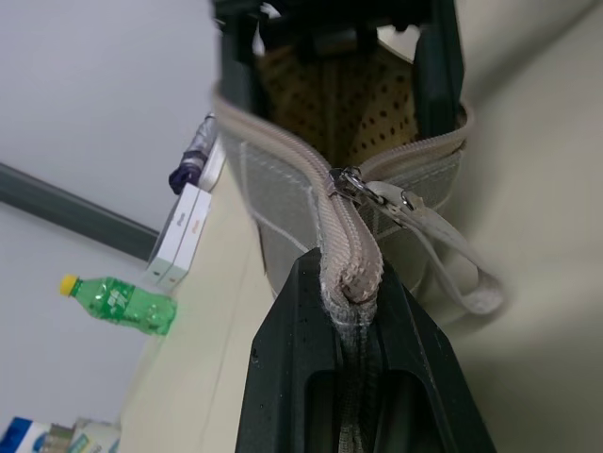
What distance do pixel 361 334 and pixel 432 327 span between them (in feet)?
0.045

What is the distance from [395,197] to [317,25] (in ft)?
0.343

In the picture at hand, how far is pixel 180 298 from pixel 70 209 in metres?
0.514

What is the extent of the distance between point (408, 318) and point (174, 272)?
56.6 centimetres

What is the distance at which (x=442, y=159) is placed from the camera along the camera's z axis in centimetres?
11.3

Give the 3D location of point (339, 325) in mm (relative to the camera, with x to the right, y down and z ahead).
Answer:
(7, 17, 64)

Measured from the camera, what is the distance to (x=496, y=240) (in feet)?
0.443

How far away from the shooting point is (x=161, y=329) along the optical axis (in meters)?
0.529

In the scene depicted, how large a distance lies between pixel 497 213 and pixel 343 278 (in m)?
0.103

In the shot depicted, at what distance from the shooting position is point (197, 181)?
2.324 ft

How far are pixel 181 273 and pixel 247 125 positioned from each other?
51.7 centimetres

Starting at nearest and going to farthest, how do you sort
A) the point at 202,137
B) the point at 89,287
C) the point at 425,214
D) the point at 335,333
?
the point at 335,333 → the point at 425,214 → the point at 89,287 → the point at 202,137

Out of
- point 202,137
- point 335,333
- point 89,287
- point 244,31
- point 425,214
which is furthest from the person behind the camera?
point 202,137

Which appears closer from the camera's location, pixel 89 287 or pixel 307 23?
pixel 307 23

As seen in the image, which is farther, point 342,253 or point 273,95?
point 273,95

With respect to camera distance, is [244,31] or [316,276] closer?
[316,276]

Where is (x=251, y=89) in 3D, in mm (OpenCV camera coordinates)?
(-18, -49, 133)

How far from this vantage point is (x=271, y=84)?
155mm

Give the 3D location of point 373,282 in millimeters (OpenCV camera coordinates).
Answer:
(12, 9, 64)

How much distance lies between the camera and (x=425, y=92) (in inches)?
5.12

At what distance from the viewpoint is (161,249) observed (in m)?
0.580

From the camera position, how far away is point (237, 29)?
135 millimetres

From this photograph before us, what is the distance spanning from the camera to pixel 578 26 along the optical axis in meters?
0.149
